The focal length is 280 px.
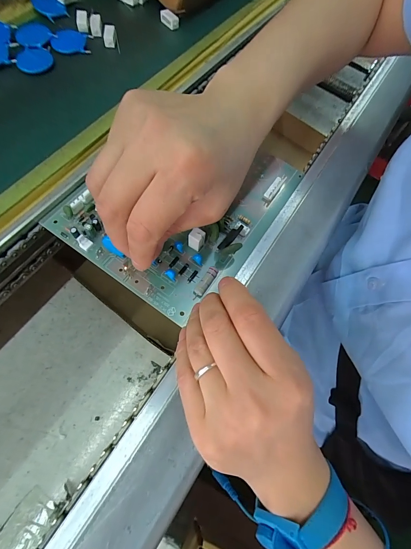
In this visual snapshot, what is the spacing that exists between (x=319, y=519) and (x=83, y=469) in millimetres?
193

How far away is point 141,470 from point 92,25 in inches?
15.70

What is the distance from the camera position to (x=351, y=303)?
24.1 centimetres

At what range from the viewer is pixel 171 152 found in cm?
13.0

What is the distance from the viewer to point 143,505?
0.499 ft

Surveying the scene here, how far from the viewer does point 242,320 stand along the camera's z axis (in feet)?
0.486

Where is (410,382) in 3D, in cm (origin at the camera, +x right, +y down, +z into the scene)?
(13.2, 7.0, 18.4)

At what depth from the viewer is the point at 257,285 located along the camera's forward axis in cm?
20.9

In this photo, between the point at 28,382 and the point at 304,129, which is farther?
the point at 304,129

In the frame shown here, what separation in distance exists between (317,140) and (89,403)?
16.92 inches

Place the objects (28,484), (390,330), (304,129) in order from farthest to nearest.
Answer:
(304,129) → (28,484) → (390,330)

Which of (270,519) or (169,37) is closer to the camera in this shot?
(270,519)

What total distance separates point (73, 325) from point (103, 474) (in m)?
0.163

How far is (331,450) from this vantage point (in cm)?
32.2

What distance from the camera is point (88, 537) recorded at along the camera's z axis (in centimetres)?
14.4

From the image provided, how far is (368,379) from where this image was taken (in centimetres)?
21.1

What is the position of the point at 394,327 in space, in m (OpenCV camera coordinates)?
(0.133, 0.037, 0.200)

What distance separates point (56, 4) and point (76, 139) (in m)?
0.207

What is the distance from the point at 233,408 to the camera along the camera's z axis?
0.141 m

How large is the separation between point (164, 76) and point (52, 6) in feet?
0.535

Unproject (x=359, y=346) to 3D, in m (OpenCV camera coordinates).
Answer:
(0.123, 0.057, 0.227)

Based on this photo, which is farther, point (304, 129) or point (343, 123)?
point (304, 129)

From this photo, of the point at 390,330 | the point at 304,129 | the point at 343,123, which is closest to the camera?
the point at 390,330
